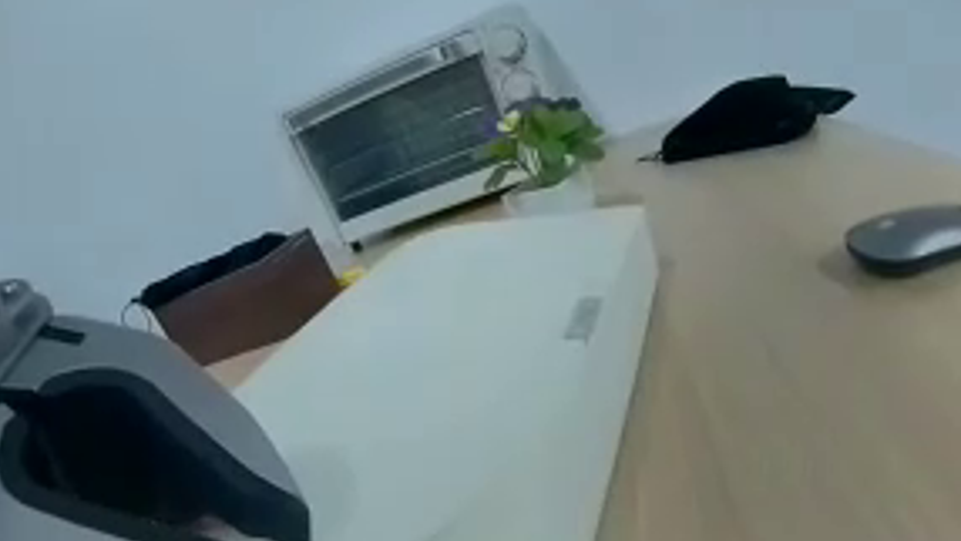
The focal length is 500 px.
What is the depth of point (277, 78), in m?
0.922
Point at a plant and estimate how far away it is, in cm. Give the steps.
Pixel: (549, 139)
Edge pixels: (488, 145), (598, 139)
Apparent size = sqrt((598 - 488)^2 + (145 - 139)^2) = 110 px
Real size ≈ 10.3 cm
Distance = focal length * real size / apparent size = 500 * 10.3 / 110 = 46.8 cm
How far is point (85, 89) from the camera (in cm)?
92.3
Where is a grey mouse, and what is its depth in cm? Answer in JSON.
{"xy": [915, 240], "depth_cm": 25.6}
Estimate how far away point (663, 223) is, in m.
0.470
